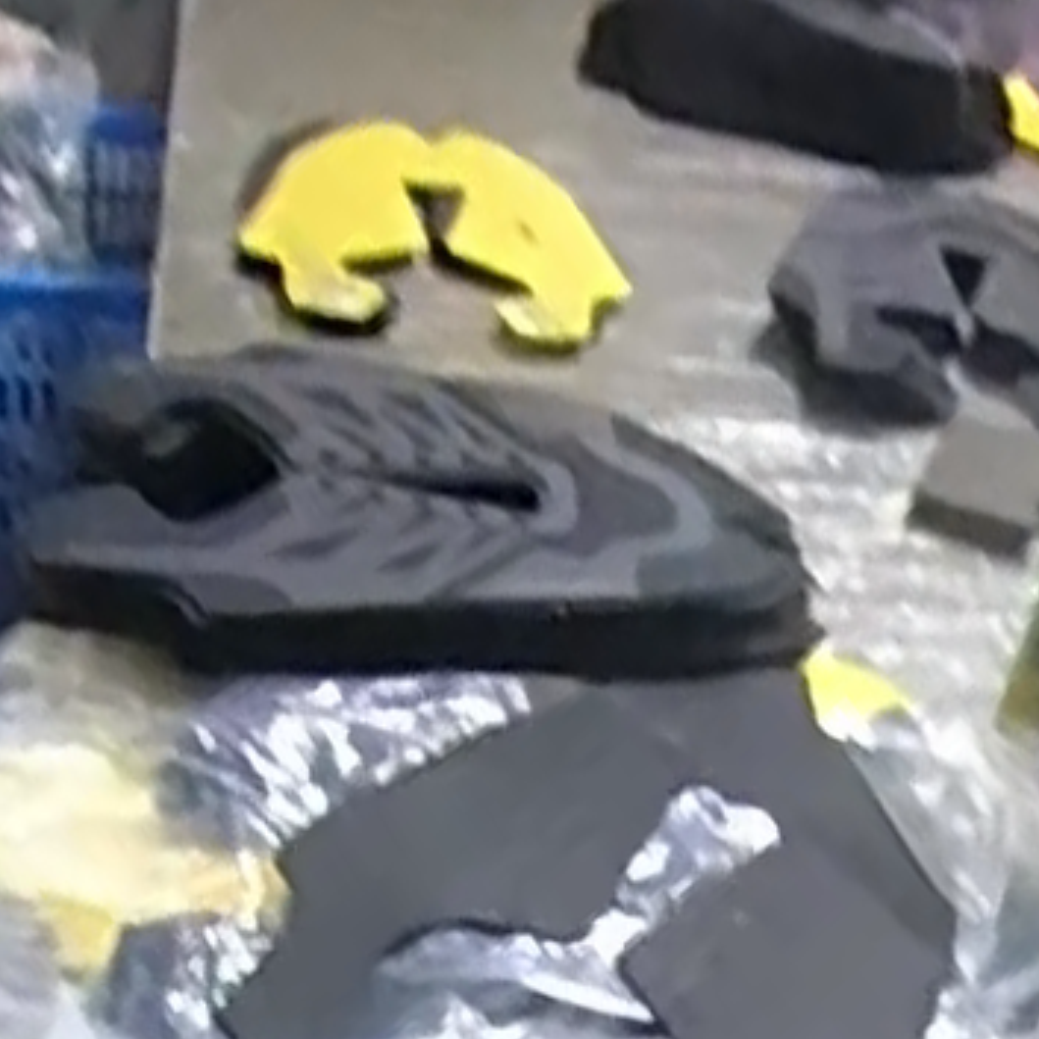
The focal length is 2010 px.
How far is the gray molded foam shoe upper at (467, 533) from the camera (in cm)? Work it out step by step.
Edges: (23, 518), (795, 538)
Actual size ~ 32.5 cm
Size in pixels = sqrt((795 - 23)**2 + (538 - 518)**2) = 772 px
Distance from the camera = focal length * actual size / size in pixels = 2010 * 32.5 / 772 = 84.6 cm
